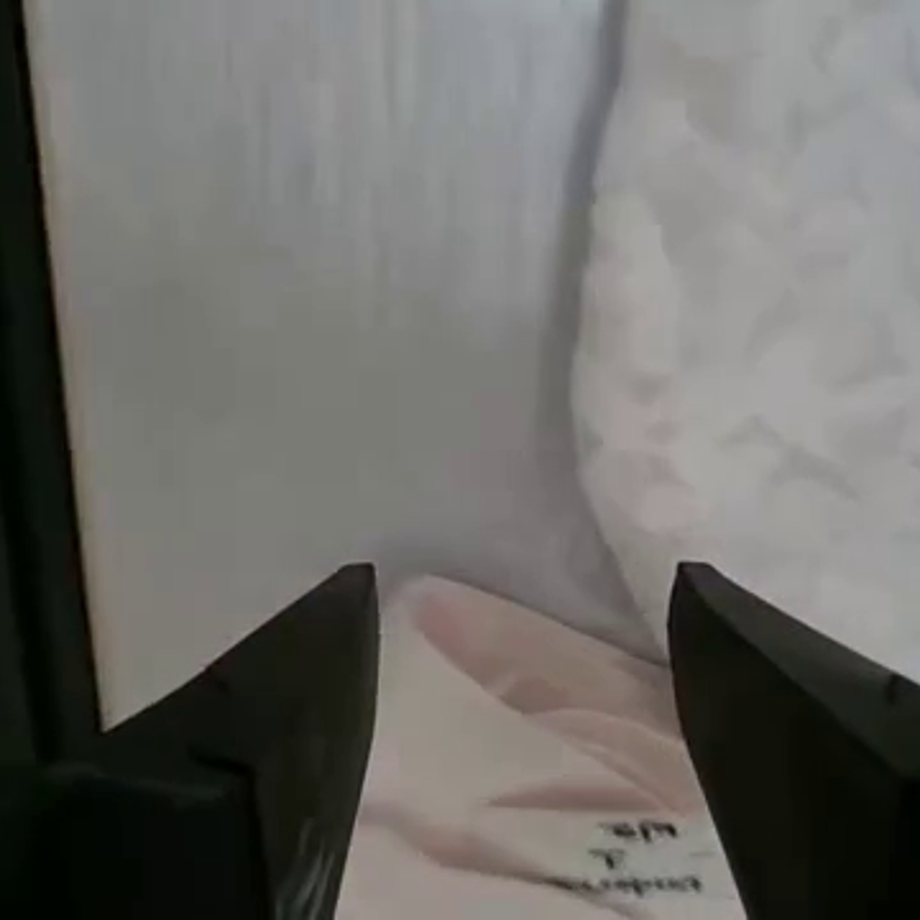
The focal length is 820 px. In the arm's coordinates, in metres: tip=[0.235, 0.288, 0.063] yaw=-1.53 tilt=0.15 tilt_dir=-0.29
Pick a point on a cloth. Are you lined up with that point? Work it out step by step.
Cloth: at (527, 701)
Where the gripper would land: (493, 498)
Gap right in the picture ≈ 0.006 m
Gap up in the picture ≈ -0.038 m
Picture right, in the arm's axes = (cos(yaw), sin(yaw)) = (cos(-1.53), sin(-1.53)) = (0.041, -0.999)
Picture up, in the arm's axes = (-sin(yaw), cos(yaw)) = (0.999, 0.041)
Move = gap right * picture right + gap up * picture up = 0.006 * (0.041, -0.999) + (-0.038) * (0.999, 0.041) = (-0.038, -0.008) m
Target = tip + move = (0.235, 0.288) + (-0.038, -0.008) = (0.197, 0.280) m
Distance to move = sqrt((-0.038)^2 + (-0.008)^2) = 0.039 m
Lined up (within 0.02 m)? 0.039 >= 0.02, so no
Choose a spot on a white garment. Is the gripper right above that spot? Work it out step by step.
White garment: at (918, 348)
Where the gripper would land: (493, 498)
Gap right in the picture ≈ 0.083 m
Gap up in the picture ≈ 0.029 m
Picture right, in the arm's axes = (cos(yaw), sin(yaw)) = (cos(-1.53), sin(-1.53)) = (0.041, -0.999)
Picture up, in the arm's axes = (-sin(yaw), cos(yaw)) = (0.999, 0.041)
Move = gap right * picture right + gap up * picture up = 0.083 * (0.041, -0.999) + 0.029 * (0.999, 0.041) = (0.032, -0.082) m
Target = tip + move = (0.235, 0.288) + (0.032, -0.082) = (0.267, 0.206) m
Distance to move = sqrt(0.032^2 + (-0.082)^2) = 0.088 m
Lined up (within 0.02 m)? 0.088 >= 0.02, so no
